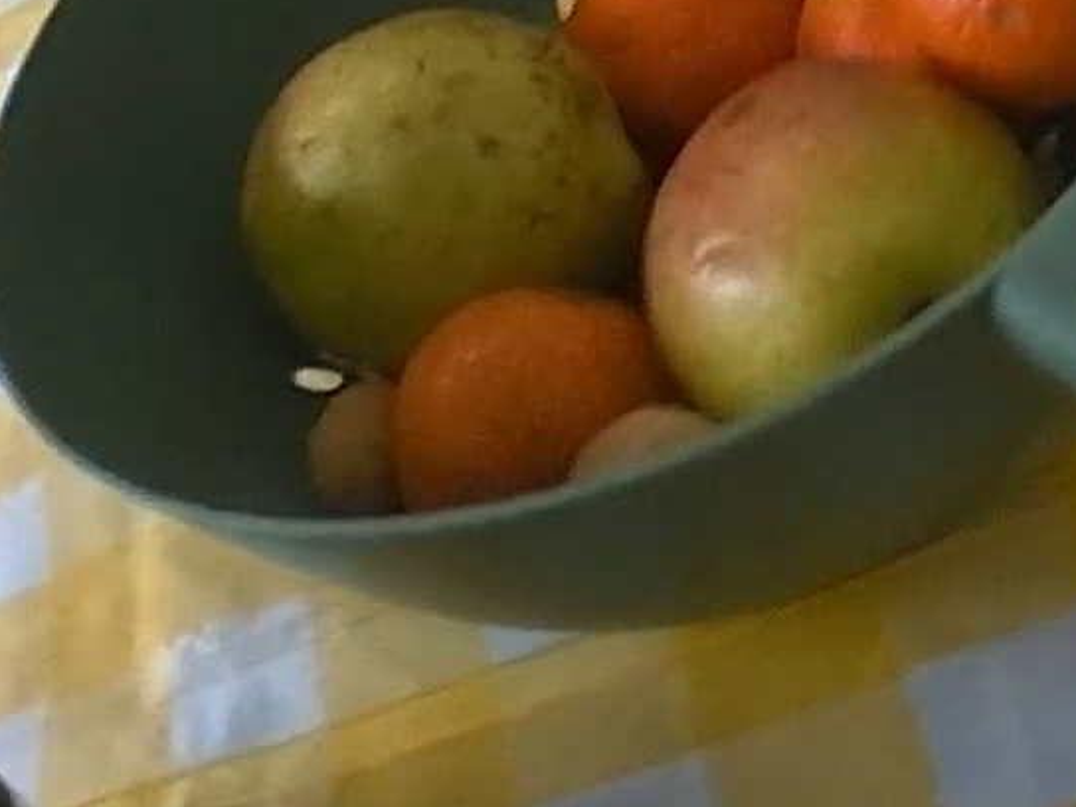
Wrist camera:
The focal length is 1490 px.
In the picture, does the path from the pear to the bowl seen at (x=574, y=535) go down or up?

down

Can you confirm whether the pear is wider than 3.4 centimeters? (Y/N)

Y.

